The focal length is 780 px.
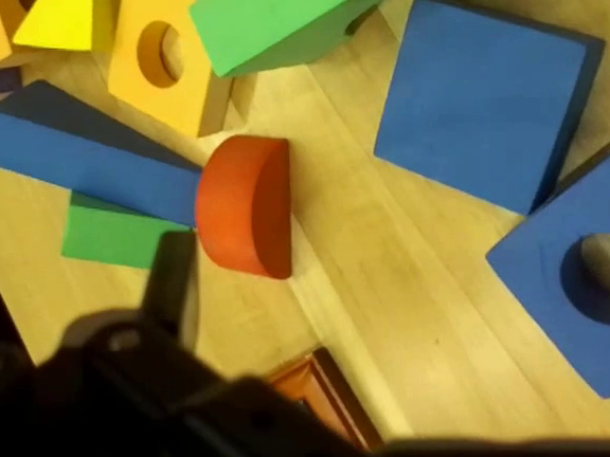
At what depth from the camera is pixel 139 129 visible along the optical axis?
47.9cm

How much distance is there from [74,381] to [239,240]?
0.301 meters

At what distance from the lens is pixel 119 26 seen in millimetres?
436

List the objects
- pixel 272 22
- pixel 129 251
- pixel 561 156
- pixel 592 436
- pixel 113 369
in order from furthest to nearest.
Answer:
pixel 129 251 → pixel 592 436 → pixel 561 156 → pixel 272 22 → pixel 113 369

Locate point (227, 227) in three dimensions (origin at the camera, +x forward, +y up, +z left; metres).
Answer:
(0.412, 0.000, 0.042)

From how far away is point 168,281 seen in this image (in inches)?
5.20

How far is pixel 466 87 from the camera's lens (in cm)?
33.1

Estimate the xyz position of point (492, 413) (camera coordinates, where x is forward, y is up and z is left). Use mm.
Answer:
(403, -92, -94)

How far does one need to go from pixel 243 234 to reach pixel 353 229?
5.9cm

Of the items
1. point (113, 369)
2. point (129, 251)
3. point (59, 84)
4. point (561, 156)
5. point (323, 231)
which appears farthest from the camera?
point (59, 84)

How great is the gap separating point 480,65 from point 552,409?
0.172 m

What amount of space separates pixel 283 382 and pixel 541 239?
0.598 ft

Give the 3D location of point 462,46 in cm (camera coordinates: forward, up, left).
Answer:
(32.6, 7.7, -6.6)

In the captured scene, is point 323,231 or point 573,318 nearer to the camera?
point 573,318

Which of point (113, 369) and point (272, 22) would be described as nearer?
point (113, 369)

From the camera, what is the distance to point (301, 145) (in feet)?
1.386

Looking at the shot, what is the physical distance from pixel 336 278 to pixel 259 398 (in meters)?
0.339

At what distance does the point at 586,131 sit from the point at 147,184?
0.243m

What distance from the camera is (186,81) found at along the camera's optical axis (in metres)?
0.419

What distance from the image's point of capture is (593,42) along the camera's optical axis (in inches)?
12.38

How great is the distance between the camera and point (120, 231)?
1.519ft

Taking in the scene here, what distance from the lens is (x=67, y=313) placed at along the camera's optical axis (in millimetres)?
568
